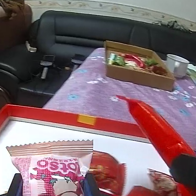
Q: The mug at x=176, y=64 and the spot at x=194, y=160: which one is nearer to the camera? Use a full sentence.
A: Between the spot at x=194, y=160 and the mug at x=176, y=64, the nearer to the camera turns out to be the spot at x=194, y=160.
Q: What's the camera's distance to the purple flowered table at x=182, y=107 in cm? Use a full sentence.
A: The range from the camera to the purple flowered table at x=182, y=107 is 44.7 cm.
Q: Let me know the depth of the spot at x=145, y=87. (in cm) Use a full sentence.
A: Looking through the camera, the spot at x=145, y=87 is about 51.1 cm away.
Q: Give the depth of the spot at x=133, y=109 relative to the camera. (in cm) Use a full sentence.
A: From the lens, the spot at x=133, y=109 is about 15.2 cm away.
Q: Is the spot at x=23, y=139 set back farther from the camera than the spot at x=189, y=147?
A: Yes
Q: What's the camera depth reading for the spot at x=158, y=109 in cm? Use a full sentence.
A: The camera's distance to the spot at x=158, y=109 comes out to 41.6 cm.
